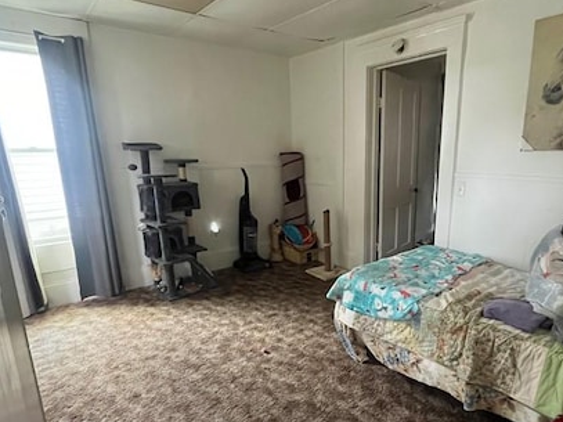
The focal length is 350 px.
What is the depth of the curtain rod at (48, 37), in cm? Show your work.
Opposite edges: (34, 34), (65, 41)
Actual size: about 25.8 cm
Apparent size = sqrt((65 - 34)^2 + (41 - 34)^2) = 32 px
Distance from the camera = focal length * actual size / apparent size = 350 * 25.8 / 32 = 282.2 cm
